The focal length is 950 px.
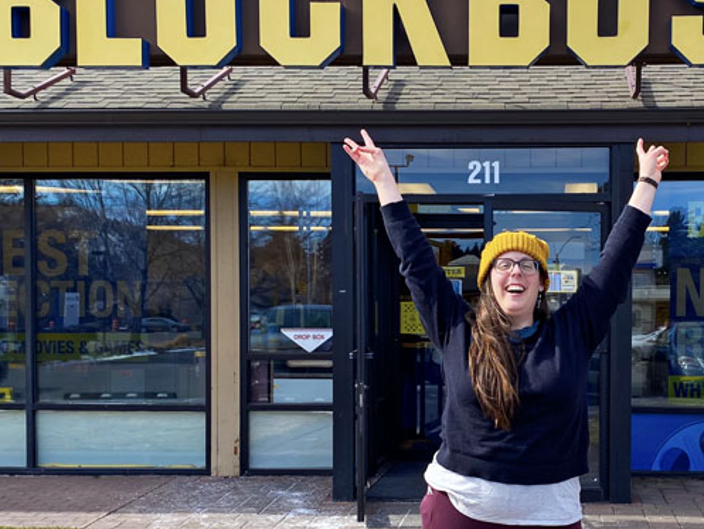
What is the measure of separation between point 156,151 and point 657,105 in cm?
457

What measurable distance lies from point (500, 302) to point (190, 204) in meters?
6.76

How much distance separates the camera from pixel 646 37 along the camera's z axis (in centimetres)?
721

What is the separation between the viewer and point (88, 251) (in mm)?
9385

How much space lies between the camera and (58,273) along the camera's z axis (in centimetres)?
941

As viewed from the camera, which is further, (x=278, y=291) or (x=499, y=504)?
(x=278, y=291)

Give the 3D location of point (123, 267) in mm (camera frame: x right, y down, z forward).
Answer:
(-2100, 50, 9329)

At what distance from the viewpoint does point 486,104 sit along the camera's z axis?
789cm

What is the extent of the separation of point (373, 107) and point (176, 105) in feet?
5.78

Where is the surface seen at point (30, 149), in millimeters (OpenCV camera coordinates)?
(-2922, -1027, 9453)

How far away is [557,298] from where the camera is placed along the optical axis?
731 cm

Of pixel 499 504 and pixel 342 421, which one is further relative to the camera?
pixel 342 421

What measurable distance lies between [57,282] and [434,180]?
3.91 meters

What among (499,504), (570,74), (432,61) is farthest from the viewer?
(570,74)

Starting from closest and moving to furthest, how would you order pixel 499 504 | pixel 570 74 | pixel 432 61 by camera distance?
pixel 499 504 → pixel 432 61 → pixel 570 74

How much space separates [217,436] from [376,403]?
5.26 feet

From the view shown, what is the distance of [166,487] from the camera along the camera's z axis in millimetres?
8512

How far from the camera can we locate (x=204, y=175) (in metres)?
9.27

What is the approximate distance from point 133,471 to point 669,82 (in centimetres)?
617

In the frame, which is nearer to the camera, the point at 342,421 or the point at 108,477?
the point at 342,421

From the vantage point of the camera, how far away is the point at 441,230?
28.7 ft

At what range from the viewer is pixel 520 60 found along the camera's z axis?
736 centimetres

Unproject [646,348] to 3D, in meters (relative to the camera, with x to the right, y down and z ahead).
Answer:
(2.72, 0.76, 8.47)
